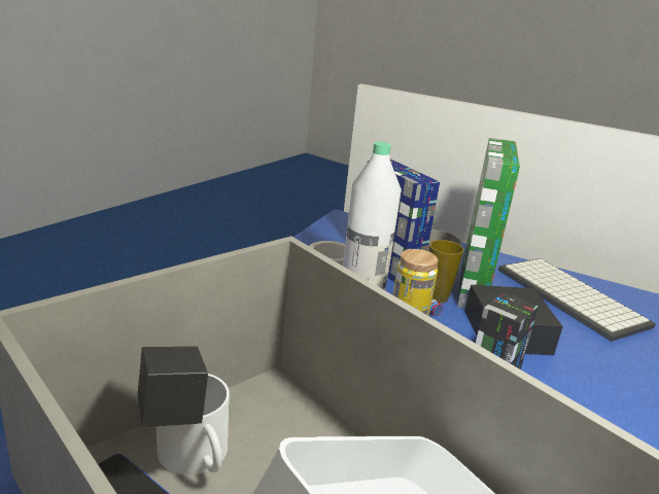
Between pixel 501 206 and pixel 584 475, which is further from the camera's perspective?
pixel 501 206

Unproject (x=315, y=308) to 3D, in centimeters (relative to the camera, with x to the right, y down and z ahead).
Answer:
(-2.0, 8.6, 83.1)

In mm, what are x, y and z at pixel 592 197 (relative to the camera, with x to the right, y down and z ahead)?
(618, -117, 1387)

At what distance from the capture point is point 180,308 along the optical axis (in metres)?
0.76

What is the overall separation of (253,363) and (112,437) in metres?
0.22

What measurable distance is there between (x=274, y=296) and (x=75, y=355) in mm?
285

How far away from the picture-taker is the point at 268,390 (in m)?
0.88

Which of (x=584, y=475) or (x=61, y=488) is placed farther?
(x=584, y=475)

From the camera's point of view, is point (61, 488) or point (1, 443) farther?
point (1, 443)

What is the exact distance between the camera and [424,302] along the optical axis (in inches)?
39.86

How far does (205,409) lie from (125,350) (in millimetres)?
136

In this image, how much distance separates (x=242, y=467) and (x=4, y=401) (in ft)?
0.93

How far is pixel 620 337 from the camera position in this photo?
3.631 feet

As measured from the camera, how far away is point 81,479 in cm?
44.0

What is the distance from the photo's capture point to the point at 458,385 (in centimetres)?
66.0

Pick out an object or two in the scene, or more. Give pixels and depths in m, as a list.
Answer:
- cup (445, 267): 1.129 m
- bottle (373, 218): 1.037 m
- box (489, 215): 1.076 m

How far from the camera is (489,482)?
25.85 inches

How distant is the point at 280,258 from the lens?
33.19 inches
